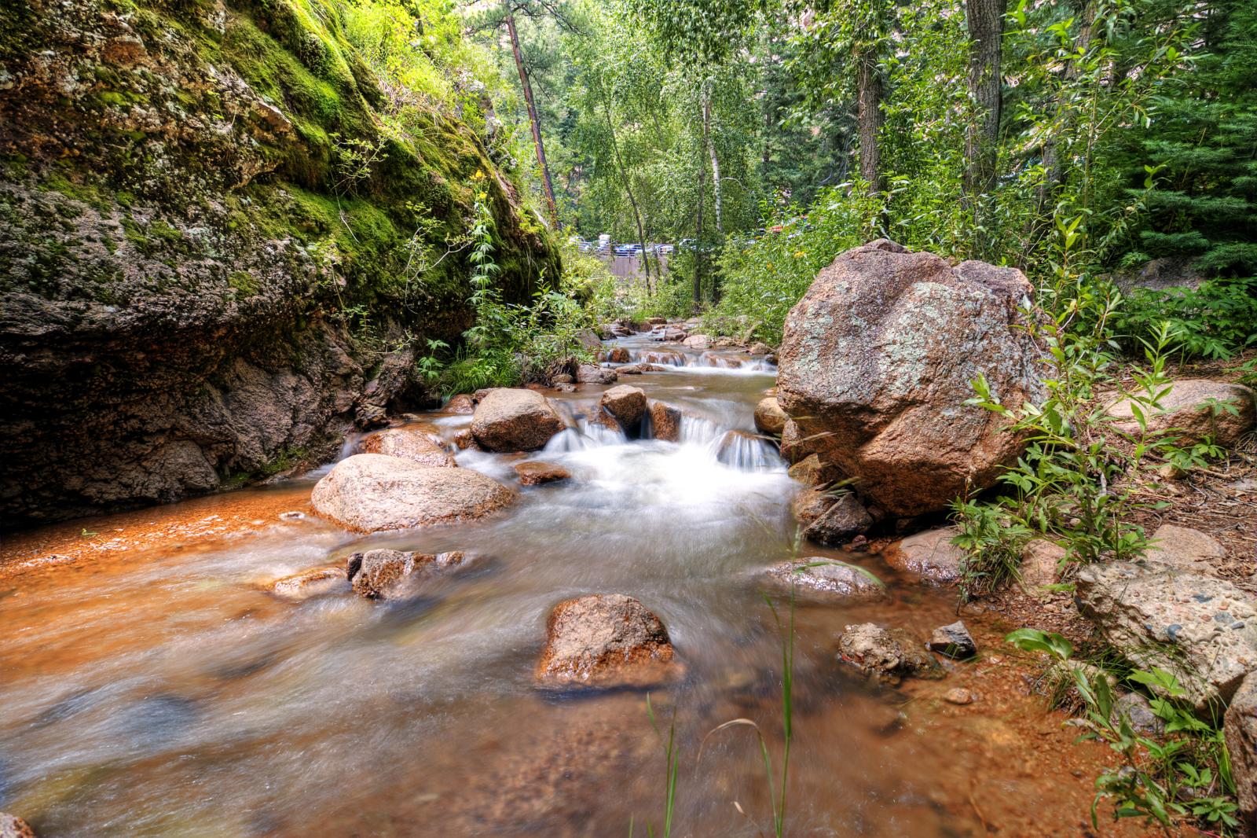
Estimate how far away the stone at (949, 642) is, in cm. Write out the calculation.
Edges: (928, 645), (975, 645)
Real span: about 22.3 cm
Span in pixels = 975 - 928 = 47 px
Focal length: about 510 px
Distance from the camera = focal length * real span / span in pixels = 510 * 22.3 / 47 = 242.0 cm
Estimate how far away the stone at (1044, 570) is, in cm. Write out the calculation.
Edges: (1046, 539), (1033, 596)
Real span: about 31.7 cm
Span in pixels = sqrt((1046 - 1033)^2 + (596 - 539)^2) = 58 px
Distance from the camera = focal length * real span / span in pixels = 510 * 31.7 / 58 = 278.7 cm
